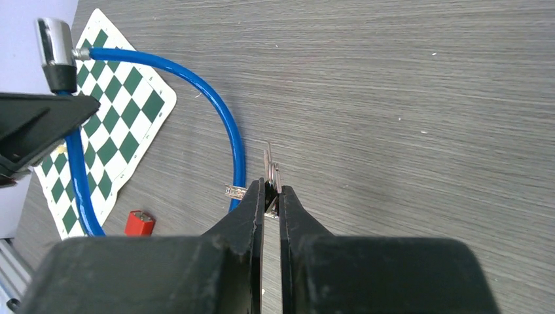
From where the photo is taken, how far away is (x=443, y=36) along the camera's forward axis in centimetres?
22.5

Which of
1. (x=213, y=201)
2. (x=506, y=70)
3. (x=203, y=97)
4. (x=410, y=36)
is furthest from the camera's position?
(x=203, y=97)

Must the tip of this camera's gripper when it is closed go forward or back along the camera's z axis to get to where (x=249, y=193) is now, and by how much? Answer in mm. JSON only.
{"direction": "back", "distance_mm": 24}

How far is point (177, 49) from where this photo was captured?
39.1 cm

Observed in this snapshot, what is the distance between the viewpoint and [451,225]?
0.676ft

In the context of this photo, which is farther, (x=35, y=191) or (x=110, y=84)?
(x=35, y=191)

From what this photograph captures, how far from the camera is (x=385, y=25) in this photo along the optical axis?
25.0cm

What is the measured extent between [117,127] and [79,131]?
20.6 cm

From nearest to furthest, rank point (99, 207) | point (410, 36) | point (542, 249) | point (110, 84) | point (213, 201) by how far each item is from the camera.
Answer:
point (542, 249), point (410, 36), point (213, 201), point (99, 207), point (110, 84)

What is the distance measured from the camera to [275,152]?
29.0 centimetres

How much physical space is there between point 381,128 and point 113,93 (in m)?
0.42

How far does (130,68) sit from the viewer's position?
0.44 meters

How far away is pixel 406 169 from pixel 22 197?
79.7 centimetres

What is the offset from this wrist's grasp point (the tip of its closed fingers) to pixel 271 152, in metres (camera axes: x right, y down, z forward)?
(-0.005, -0.023, 0.142)

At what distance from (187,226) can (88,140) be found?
0.28 meters

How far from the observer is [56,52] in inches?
9.38

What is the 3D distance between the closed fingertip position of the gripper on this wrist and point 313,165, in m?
0.12

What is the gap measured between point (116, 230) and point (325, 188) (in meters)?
0.33

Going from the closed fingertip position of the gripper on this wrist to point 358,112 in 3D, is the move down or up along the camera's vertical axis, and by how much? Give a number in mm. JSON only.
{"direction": "up", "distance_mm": 57}

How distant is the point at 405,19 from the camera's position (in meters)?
0.24

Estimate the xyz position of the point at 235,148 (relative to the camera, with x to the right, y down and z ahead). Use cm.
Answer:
(-4.6, -1.0, 30.0)

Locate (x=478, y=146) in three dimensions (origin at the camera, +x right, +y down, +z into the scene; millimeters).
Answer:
(145, -8, 204)

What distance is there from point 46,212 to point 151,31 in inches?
15.42

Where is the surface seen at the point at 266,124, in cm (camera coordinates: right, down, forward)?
(-1.4, -3.5, 30.1)

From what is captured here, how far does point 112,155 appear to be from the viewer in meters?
0.43

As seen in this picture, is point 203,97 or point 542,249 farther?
point 203,97

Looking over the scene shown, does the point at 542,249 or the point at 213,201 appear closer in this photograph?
the point at 542,249
